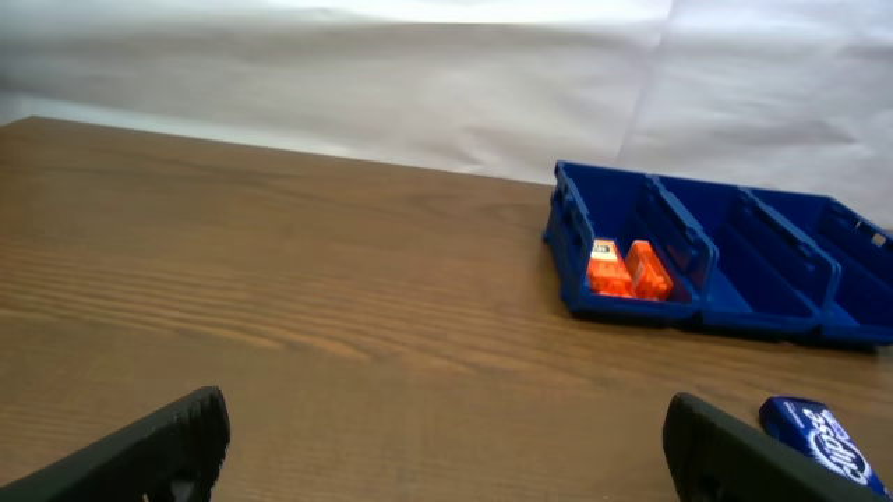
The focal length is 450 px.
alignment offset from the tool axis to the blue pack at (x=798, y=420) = 22.0 centimetres right and 14.8 centimetres down
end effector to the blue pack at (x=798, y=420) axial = 15.0 centimetres
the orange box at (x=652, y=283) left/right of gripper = right
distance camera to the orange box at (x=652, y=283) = 36.9 centimetres
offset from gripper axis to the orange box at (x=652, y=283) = 16.0 centimetres right and 11.4 centimetres down
